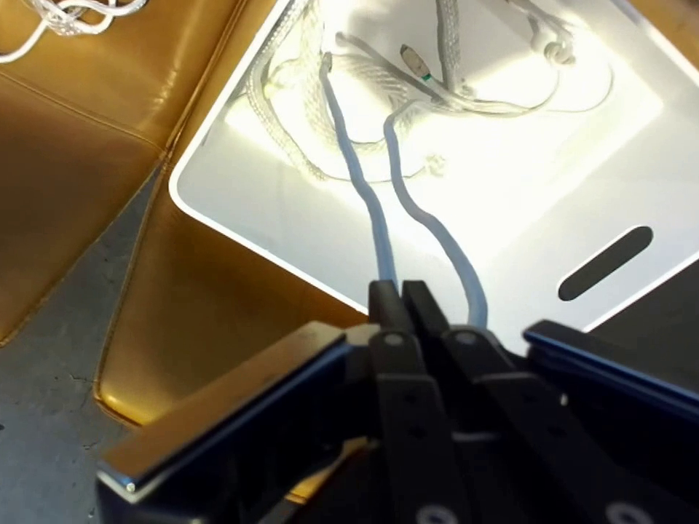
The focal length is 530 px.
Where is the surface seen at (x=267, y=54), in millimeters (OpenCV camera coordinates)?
(-71, -178, 456)

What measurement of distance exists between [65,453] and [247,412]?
45.4cm

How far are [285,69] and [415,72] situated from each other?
120 mm

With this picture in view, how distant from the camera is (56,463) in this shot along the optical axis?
44.9 centimetres

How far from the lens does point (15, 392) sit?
1.544ft

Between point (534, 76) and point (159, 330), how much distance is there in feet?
1.347

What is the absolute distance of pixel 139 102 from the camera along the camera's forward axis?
1.647 feet

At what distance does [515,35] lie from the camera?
0.486m

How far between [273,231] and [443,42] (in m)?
0.228

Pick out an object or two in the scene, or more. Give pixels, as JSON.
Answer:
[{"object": "thin pale cord", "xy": [359, 180]}]

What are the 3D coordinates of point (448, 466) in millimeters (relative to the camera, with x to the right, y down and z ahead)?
(14, 30, 79)

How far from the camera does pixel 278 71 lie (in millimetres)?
482

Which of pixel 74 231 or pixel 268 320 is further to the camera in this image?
pixel 268 320

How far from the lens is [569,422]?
0.307 ft

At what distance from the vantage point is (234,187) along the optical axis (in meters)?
0.474

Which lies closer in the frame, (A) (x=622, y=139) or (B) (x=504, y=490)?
(B) (x=504, y=490)

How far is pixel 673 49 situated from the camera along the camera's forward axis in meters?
0.352

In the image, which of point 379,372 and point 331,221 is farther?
point 331,221
